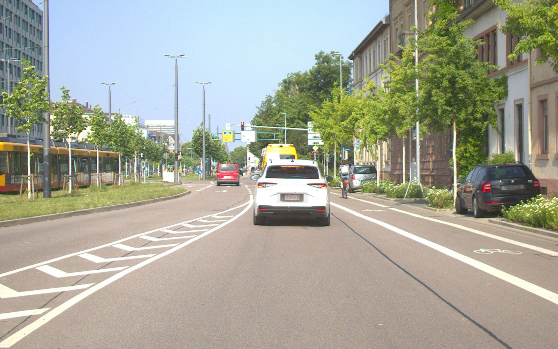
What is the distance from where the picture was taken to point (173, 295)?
39.1ft

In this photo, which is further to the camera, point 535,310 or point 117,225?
point 117,225

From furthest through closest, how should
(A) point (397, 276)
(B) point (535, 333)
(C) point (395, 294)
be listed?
(A) point (397, 276), (C) point (395, 294), (B) point (535, 333)

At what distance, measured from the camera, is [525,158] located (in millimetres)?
40062

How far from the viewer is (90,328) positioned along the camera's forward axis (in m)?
9.55

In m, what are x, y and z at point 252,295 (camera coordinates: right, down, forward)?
(-0.29, 1.49, 12.01)

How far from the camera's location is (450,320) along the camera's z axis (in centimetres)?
1020

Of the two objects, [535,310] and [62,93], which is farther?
[62,93]

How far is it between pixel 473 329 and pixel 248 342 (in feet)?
7.72

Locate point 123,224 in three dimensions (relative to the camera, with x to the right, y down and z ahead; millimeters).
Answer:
(-4079, 1431, 26537)

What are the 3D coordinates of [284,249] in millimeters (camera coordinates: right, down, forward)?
(140, 1490, 18942)

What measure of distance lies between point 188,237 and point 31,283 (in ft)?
29.8

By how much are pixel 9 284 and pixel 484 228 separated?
16266 millimetres

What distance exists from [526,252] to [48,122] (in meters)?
28.7

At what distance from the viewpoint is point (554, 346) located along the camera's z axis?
8.72m

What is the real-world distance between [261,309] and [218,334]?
5.45ft

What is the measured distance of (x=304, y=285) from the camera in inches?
508

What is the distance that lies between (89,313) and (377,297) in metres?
3.54

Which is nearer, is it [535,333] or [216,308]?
[535,333]

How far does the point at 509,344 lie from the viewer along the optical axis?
28.7ft

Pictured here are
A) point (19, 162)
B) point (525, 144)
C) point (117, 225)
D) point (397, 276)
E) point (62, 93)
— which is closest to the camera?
point (397, 276)

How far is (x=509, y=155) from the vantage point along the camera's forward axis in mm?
42749

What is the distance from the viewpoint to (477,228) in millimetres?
27002
